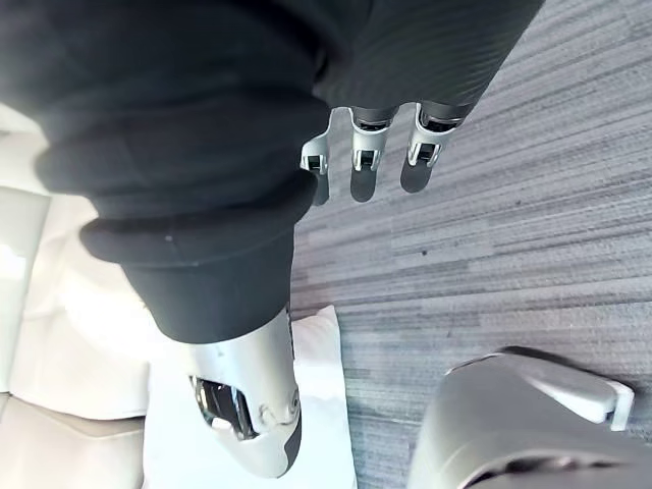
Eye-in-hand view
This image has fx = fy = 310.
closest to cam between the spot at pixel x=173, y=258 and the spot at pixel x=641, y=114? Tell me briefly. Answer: The spot at pixel x=173, y=258, it seems.
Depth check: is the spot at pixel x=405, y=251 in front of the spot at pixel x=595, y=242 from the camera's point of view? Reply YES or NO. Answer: NO.
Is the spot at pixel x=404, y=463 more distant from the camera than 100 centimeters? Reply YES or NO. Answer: NO.
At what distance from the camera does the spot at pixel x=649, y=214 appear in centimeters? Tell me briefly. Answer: Roughly 46.0 centimeters.
